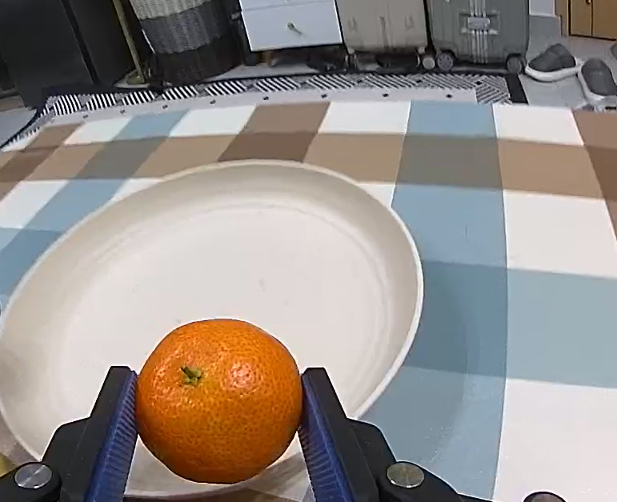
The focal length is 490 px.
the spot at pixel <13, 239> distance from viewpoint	12 inches
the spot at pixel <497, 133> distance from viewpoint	13 inches
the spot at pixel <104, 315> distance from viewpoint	9 inches
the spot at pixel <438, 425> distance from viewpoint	7 inches
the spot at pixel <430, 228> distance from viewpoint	10 inches
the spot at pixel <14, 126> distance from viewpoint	76 inches
